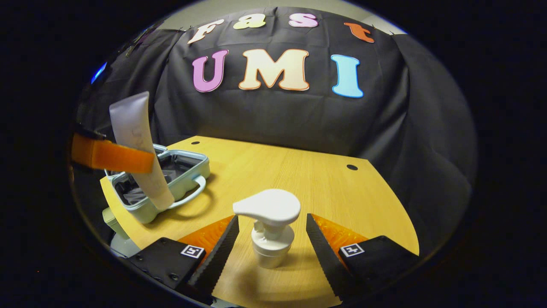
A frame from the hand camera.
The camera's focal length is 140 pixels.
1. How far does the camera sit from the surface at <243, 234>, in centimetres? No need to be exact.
25 cm
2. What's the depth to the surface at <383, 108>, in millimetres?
543 mm
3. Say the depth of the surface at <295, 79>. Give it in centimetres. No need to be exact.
58 cm
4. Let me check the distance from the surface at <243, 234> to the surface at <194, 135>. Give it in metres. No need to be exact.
0.85 m
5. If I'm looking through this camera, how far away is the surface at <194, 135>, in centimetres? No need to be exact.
84 cm
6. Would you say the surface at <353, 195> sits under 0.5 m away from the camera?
Yes
